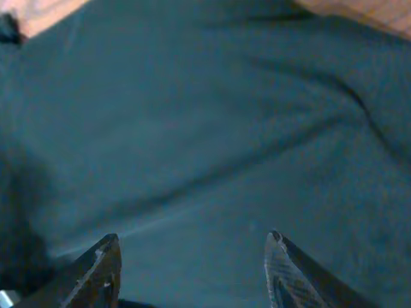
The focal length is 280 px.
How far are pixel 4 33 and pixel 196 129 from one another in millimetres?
304

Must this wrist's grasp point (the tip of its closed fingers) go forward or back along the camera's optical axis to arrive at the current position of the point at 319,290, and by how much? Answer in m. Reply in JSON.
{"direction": "back", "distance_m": 0.035}

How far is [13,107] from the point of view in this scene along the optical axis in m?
0.367

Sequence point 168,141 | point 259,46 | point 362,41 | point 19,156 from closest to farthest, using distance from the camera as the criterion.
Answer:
point 362,41 → point 259,46 → point 168,141 → point 19,156

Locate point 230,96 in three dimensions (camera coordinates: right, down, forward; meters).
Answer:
(0.023, -0.053, 0.257)

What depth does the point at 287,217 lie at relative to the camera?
25.3cm

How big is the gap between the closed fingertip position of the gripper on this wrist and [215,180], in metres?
0.180

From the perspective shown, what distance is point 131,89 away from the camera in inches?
11.57

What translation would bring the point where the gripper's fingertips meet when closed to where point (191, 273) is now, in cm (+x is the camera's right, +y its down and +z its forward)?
(-1.0, 9.4, 20.4)

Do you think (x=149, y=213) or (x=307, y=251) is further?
(x=149, y=213)

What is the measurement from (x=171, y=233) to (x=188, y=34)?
20.5 centimetres

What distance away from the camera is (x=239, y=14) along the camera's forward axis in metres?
0.243

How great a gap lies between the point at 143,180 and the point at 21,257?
25.0 centimetres

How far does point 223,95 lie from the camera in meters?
0.259

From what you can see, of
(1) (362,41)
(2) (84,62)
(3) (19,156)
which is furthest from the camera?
(3) (19,156)

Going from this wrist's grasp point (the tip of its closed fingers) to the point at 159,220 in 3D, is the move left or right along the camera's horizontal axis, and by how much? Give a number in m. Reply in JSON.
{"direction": "left", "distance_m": 0.046}

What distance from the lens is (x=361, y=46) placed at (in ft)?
0.705

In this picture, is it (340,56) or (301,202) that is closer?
(340,56)

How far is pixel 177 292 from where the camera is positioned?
30.9 centimetres

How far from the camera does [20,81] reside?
1.162 feet

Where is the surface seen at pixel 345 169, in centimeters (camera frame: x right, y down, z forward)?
(11.3, 1.3, 23.1)

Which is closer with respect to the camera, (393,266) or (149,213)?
(393,266)

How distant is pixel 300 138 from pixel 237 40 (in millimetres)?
102

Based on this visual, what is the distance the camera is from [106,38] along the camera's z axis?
29.6 cm

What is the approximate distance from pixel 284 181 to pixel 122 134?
0.587ft

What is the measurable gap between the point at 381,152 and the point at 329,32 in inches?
4.00

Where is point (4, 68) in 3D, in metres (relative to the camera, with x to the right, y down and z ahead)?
(-0.275, -0.118, 0.363)
